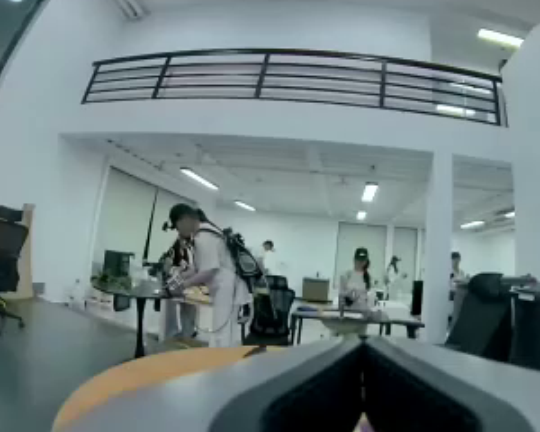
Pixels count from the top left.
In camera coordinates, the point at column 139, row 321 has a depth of 2.243 m.
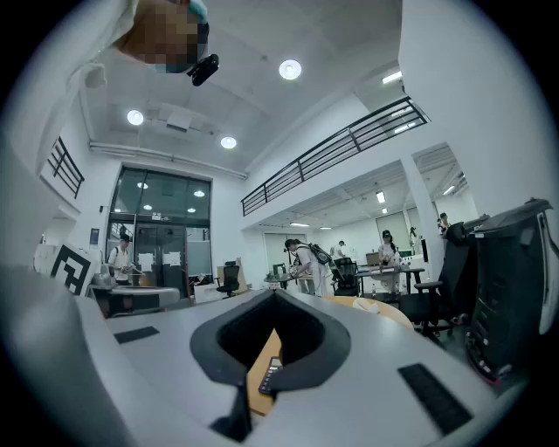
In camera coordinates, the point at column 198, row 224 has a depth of 4.063 m.
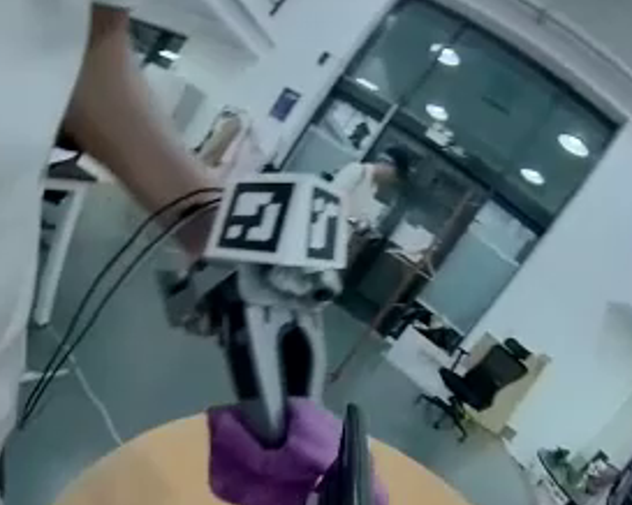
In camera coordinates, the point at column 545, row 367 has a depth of 3.534 m.
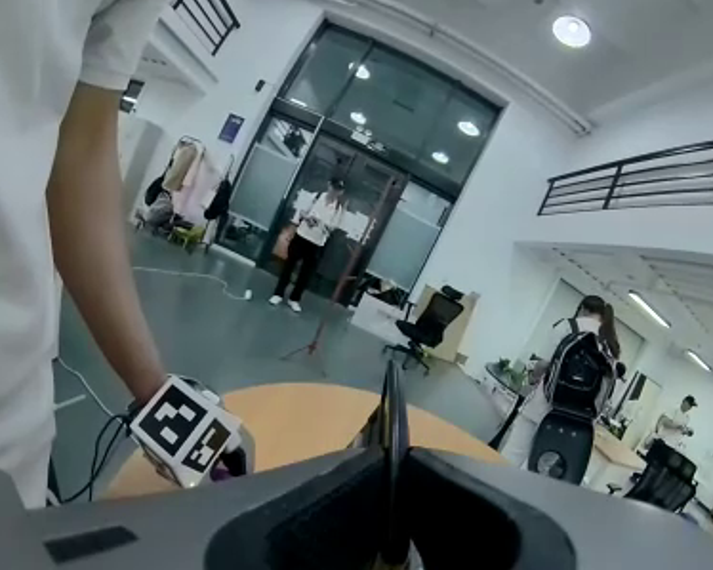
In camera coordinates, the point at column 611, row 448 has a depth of 1.907 m.
